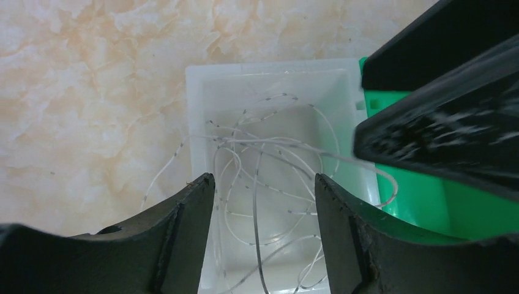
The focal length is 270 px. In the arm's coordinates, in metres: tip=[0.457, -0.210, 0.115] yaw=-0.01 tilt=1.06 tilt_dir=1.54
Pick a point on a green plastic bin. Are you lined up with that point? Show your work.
Green plastic bin: at (438, 204)
Going straight down, the gripper lands at: (258, 188)
Offset right in the picture ≈ 0.178 m
Offset up in the picture ≈ -0.015 m
Picture right, in the arm's axes = (cos(yaw), sin(yaw)) = (cos(-0.01), sin(-0.01)) = (1.000, -0.010)
Picture up, in the arm's axes = (-sin(yaw), cos(yaw)) = (0.010, 1.000)
Move = offset right × picture right + offset up × picture up = 0.178 × (1.000, -0.010) + (-0.015) × (0.010, 1.000) = (0.178, -0.017) m
Target = tip + move = (0.457, -0.210) + (0.178, -0.017) = (0.635, -0.227) m
Distance to move = √(0.178² + (-0.017)²) = 0.179 m
Lined up (within 0.02 m)? 0.179 ≥ 0.02, so no
